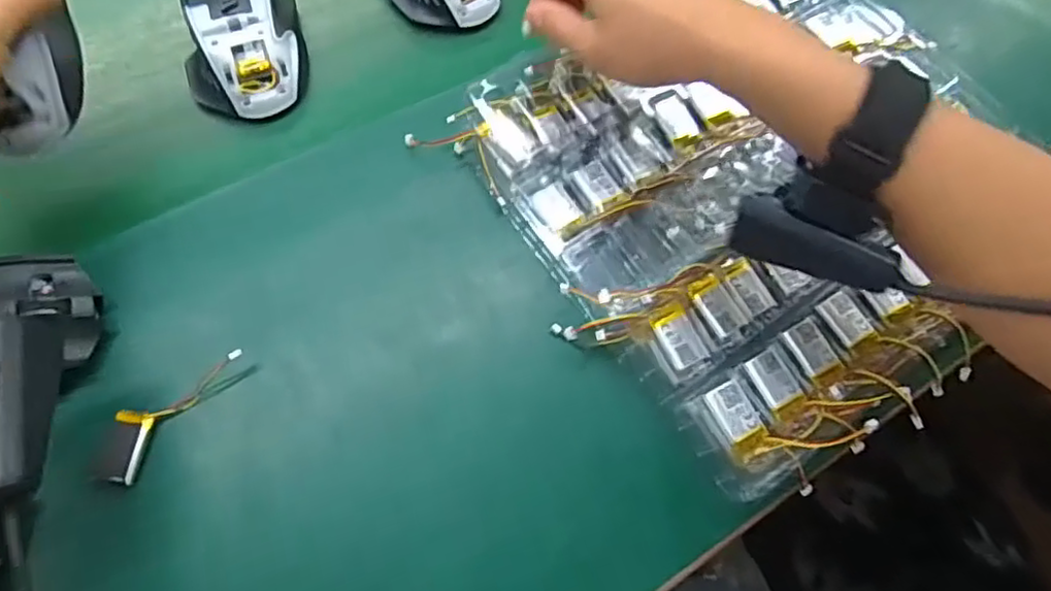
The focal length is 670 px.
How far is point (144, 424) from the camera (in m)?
0.33
